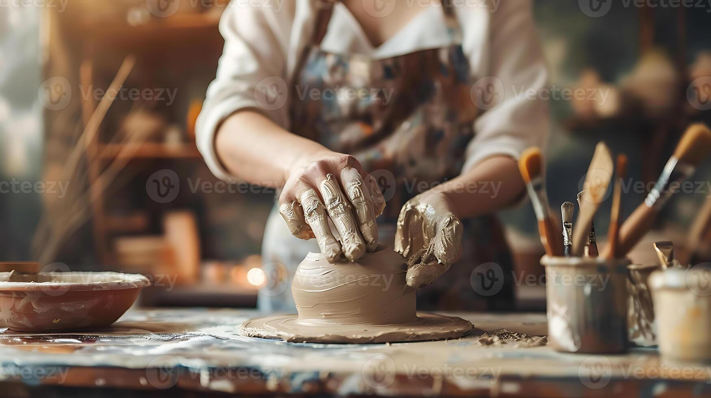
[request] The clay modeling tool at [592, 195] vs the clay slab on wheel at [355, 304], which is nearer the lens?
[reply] clay modeling tool
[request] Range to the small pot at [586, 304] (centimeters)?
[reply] 86.9
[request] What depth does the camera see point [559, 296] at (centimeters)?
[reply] 88.3
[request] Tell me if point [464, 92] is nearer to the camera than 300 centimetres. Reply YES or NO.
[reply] YES
